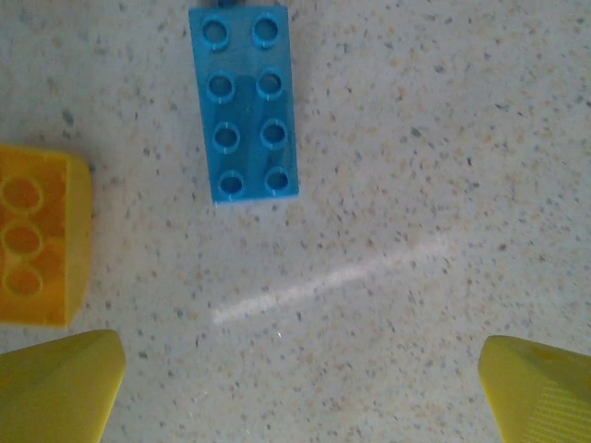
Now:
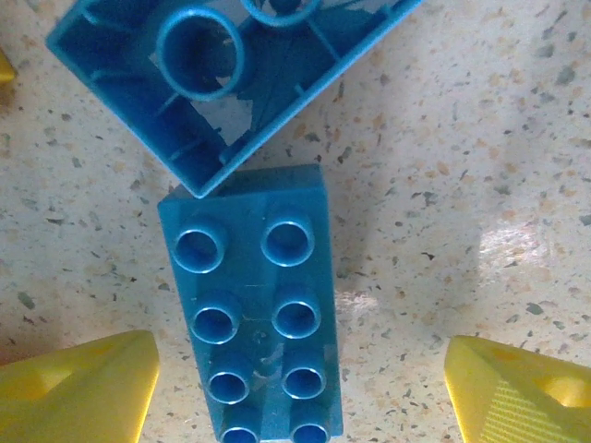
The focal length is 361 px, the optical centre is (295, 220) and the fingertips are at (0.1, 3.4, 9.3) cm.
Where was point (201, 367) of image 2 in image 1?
[208, 128]
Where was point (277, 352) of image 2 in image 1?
[258, 114]
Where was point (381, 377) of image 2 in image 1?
[323, 186]
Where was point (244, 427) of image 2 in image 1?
[234, 172]
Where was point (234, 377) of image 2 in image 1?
[230, 132]
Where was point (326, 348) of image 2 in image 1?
[288, 108]
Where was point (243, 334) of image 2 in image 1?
[236, 104]
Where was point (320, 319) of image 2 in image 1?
[284, 84]
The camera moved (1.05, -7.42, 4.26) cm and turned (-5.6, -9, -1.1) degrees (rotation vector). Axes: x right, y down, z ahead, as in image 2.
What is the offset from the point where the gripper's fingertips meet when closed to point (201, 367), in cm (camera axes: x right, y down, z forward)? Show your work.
Match in image 1: (208, 128)
Lens distortion: small
Without the rotation = (208, 128) rotated by (5.6, 9, 1.1) degrees = (267, 91)
Disparity in y = 91 - 367 = -276 px
Pixels from centre = 91 - 220 = -129 px
Depth = (focal length * move down - pixels from centre * move ahead) / disparity = (361 * (-7.42) - (-129) * 4.26) / (-276) = (-2678.62 - (-549.54)) / (-276) = -2129.08 / (-276) = 7.7 cm
Right of the camera = (x - centre x) * depth / focal length = (201 - 295) * 7.7 / 361 = -2.0 cm
Down from the camera = (y - centre y) * depth / focal length = (367 - 220) * 7.7 / 361 = 3.1 cm
From the fingertips = (right, down, depth) - fingertips = (-2.0, 3.1, 7.7) - (0.1, 3.4, 9.3) = (-2.1, -0.3, -1.6) cm
Would closing now pinch that exact spot? maybe
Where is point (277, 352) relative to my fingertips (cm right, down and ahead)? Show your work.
Match in image 1: (258, 114)
Lens distortion: small
Without the rotation = (258, 114) rotated by (5.6, 9, 1.1) degrees = (317, 75)
Disparity in y = 75 - 352 = -277 px
Pixels from centre = 75 - 220 = -145 px
Depth = (focal length * move down - pixels from centre * move ahead) / disparity = (361 * (-7.42) - (-145) * 4.26) / (-277) = (-2678.62 - (-617.7)) / (-277) = -2060.92 / (-277) = 7.4 cm
Right of the camera = (x - centre x) * depth / focal length = (277 - 295) * 7.4 / 361 = -0.4 cm
Down from the camera = (y - centre y) * depth / focal length = (352 - 220) * 7.4 / 361 = 2.7 cm
From the fingertips = (right, down, depth) - fingertips = (-0.4, 2.7, 7.4) - (0.1, 3.4, 9.3) = (-0.5, -0.7, -1.9) cm
Would closing now pinch that exact spot? maybe
